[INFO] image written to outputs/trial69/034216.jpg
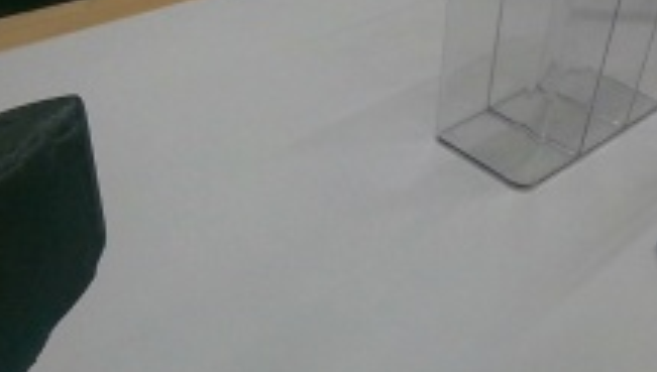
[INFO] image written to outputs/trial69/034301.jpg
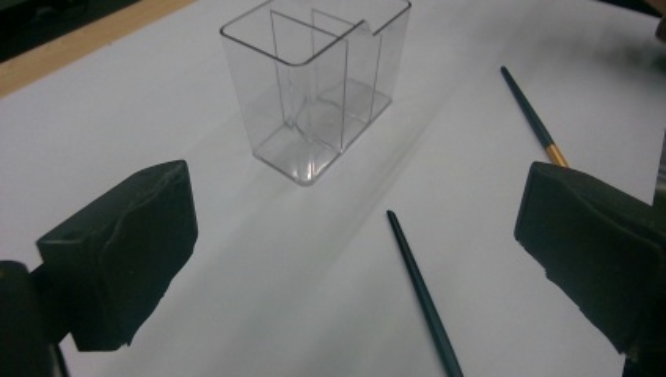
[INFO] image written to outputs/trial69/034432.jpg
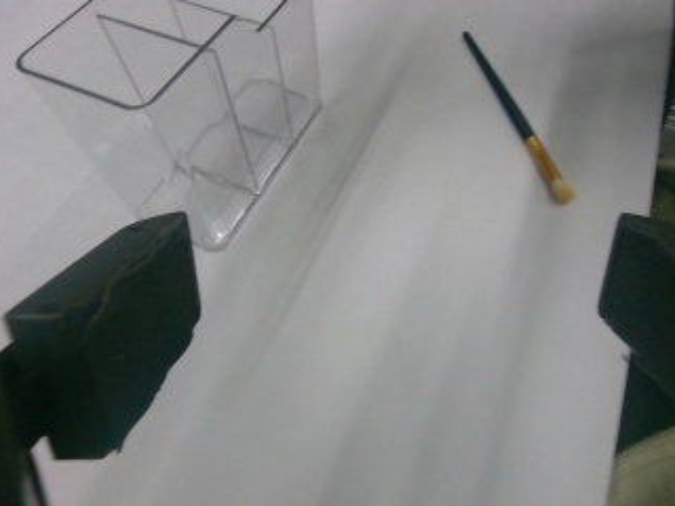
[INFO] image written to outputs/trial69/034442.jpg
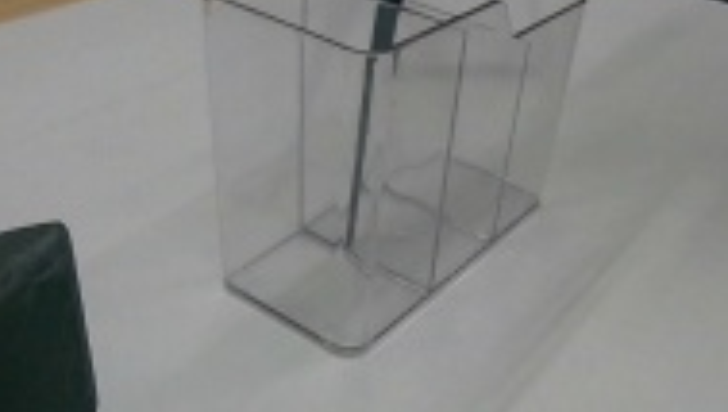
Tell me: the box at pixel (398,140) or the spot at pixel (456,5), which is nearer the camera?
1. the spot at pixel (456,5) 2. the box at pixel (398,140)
2. the box at pixel (398,140)
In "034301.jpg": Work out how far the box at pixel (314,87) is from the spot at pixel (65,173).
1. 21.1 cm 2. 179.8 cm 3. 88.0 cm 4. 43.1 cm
1. 21.1 cm
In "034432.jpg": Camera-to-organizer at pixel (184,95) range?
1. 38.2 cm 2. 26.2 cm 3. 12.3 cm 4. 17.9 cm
4. 17.9 cm
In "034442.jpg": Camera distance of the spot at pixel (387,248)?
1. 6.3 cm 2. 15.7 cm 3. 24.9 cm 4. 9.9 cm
3. 24.9 cm
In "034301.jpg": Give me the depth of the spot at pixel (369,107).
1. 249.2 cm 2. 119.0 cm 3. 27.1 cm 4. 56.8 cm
3. 27.1 cm
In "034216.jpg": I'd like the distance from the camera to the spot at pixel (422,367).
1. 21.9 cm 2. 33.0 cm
1. 21.9 cm
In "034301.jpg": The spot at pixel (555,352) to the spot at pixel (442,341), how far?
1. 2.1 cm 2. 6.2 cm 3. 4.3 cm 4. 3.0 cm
2. 6.2 cm
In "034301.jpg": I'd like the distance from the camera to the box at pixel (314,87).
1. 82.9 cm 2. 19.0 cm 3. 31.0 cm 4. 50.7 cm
2. 19.0 cm
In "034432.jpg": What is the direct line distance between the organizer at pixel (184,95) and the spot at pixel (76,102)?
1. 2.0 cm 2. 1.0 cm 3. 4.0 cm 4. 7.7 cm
3. 4.0 cm
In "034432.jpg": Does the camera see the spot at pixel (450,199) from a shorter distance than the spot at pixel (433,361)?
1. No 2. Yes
1. No
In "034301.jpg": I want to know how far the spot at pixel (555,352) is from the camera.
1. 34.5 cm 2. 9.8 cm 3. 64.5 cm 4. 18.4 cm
4. 18.4 cm
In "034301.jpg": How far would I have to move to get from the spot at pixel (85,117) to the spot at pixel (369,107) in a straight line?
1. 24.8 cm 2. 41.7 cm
1. 24.8 cm
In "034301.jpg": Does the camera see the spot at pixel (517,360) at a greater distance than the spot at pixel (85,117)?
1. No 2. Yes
1. No
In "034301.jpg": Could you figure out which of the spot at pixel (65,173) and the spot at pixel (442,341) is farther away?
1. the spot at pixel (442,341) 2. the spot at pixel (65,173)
2. the spot at pixel (65,173)
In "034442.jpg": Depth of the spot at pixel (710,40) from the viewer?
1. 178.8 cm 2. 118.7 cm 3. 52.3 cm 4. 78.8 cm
3. 52.3 cm
